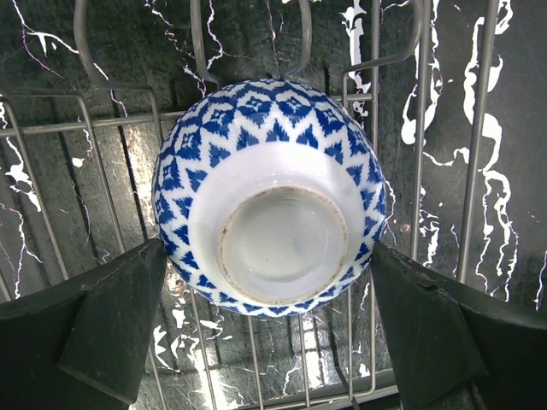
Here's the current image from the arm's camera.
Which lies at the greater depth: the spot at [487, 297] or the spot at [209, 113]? the spot at [209, 113]
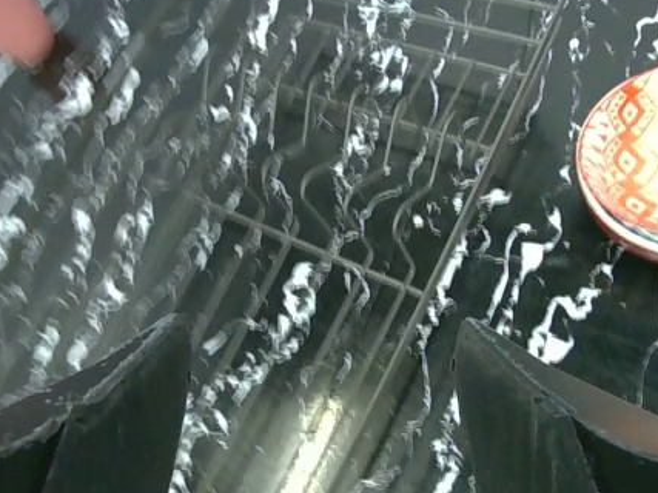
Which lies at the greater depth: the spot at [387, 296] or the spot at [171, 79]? the spot at [171, 79]
